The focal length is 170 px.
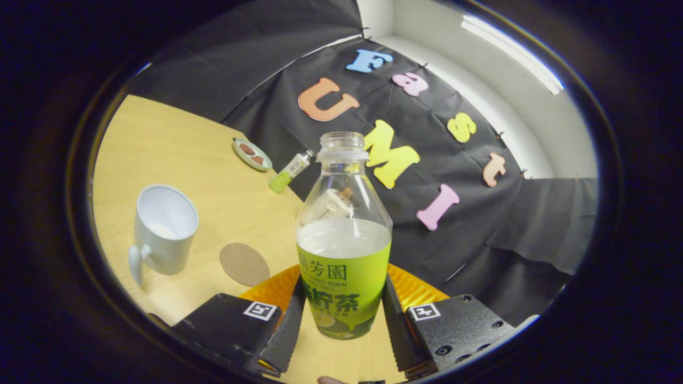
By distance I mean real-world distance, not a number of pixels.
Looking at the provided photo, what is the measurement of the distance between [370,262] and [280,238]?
0.38 metres

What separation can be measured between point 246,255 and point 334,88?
1.01 metres

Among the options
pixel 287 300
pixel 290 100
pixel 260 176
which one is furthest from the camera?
pixel 290 100

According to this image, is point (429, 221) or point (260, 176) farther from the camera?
point (429, 221)

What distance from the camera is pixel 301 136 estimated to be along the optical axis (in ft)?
2.65

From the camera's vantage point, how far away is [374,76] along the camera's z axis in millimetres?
816

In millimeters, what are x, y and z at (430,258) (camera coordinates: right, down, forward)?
(452, 392, 786)

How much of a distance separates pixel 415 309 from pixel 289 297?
0.242ft

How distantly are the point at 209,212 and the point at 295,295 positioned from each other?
12.13 inches

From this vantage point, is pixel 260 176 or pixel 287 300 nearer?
pixel 287 300

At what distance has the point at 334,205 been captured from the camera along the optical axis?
0.09m

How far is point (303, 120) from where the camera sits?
81.7cm

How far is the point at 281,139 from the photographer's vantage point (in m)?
0.81

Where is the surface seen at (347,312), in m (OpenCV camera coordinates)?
(0.001, 0.092, 0.091)

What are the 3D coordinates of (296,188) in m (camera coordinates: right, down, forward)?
(-0.244, -0.038, 0.817)

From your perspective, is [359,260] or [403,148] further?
[403,148]

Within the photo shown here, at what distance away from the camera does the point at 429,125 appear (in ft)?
2.69

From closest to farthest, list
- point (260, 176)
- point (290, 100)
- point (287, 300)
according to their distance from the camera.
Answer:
point (287, 300), point (260, 176), point (290, 100)

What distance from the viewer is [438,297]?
76 mm

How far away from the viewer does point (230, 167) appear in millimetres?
490

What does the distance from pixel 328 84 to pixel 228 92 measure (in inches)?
25.05

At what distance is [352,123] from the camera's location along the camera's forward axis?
83.0 centimetres

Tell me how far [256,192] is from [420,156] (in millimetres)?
796
